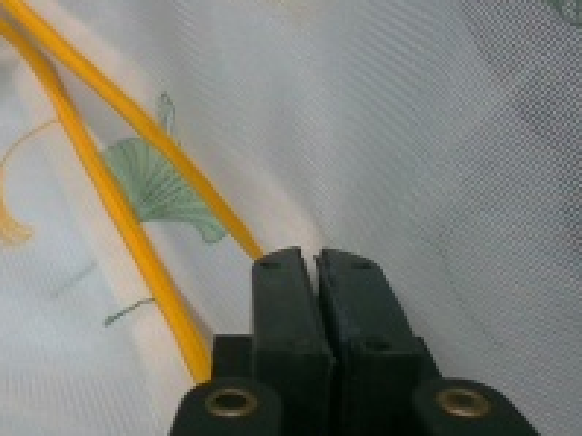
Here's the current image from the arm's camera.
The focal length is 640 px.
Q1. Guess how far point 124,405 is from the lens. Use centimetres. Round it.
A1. 16 cm

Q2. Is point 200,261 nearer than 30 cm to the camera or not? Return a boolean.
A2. true

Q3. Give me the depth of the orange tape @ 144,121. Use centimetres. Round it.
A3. 20 cm

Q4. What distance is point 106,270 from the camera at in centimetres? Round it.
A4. 18 cm

